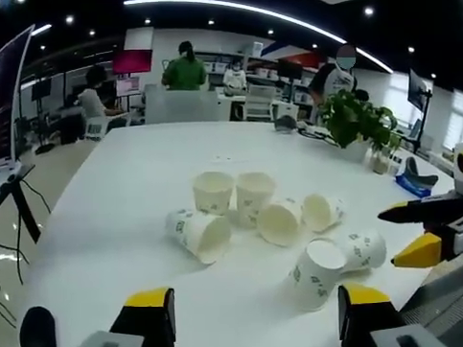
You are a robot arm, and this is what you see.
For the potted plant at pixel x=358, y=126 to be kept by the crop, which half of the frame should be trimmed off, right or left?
Left
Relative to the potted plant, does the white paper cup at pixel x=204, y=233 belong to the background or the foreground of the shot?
The foreground
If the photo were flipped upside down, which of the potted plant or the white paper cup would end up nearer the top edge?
The white paper cup
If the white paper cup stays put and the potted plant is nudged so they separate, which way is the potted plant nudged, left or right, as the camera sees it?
Right
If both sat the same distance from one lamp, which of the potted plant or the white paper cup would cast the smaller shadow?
The white paper cup
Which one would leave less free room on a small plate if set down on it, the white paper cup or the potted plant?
The potted plant
